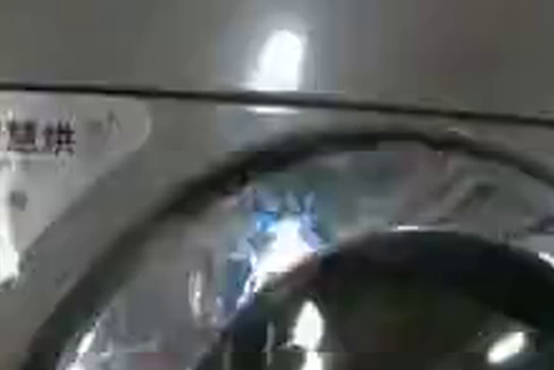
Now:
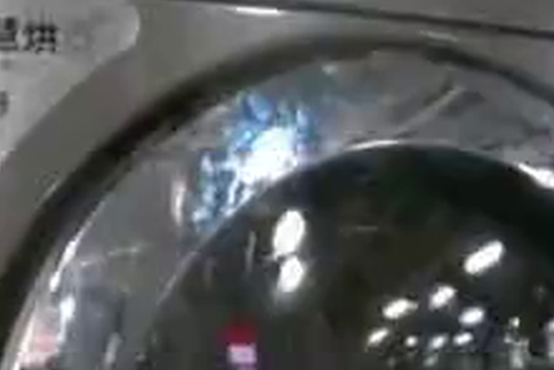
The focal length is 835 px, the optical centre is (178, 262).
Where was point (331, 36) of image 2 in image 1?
[339, 131]
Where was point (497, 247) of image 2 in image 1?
[519, 338]
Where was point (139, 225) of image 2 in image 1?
[156, 316]
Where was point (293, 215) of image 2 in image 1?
[310, 305]
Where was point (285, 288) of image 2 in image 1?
out of view
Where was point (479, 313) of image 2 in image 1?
out of view
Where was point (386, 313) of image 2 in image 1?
out of view
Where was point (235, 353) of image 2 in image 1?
out of view
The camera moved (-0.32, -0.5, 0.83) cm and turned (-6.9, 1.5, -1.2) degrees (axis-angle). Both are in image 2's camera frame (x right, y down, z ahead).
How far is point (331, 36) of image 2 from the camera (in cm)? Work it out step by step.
In image 1: (339, 131)
Lens distortion: small
Without the rotation = (339, 131) rotated by (6.9, -1.5, 1.2) degrees = (324, 30)
Disparity in x = 324 − 331 = -7 px, too small to triangulate
Depth by eye ≈ 52.6 cm
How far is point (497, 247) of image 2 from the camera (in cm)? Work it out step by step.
In image 1: (519, 338)
Lens distortion: small
Without the rotation = (519, 338) rotated by (6.9, -1.5, 1.2) degrees = (492, 244)
Disparity in x = 492 − 497 = -5 px, too small to triangulate
Depth by eye ≈ 58.9 cm
